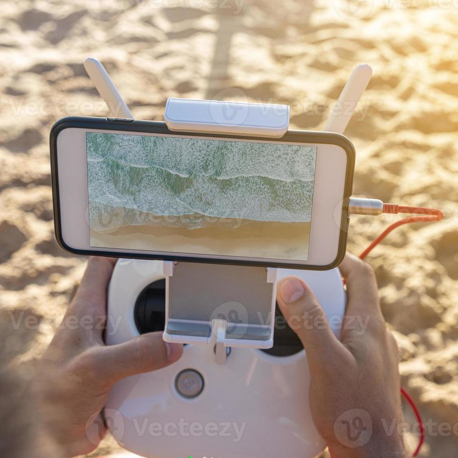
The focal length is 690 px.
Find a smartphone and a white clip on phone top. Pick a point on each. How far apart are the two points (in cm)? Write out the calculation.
Smartphone: at (201, 193), depth ≈ 35.7 cm
White clip on phone top: at (227, 117), depth ≈ 33.8 cm
Gap in the image plane ≈ 3.9 cm
Depth gap = 35.7 − 33.8 = 1.9 cm
Distance = √(gap in the image plane² + depth gap²) = √(3.9² + 1.9²) = 4.3 cm
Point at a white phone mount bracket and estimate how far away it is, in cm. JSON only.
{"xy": [210, 284], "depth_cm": 38.8}
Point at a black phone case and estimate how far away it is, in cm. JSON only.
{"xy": [164, 130], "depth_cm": 34.6}
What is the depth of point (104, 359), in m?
0.422
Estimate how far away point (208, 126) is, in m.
0.336
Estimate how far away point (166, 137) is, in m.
0.349
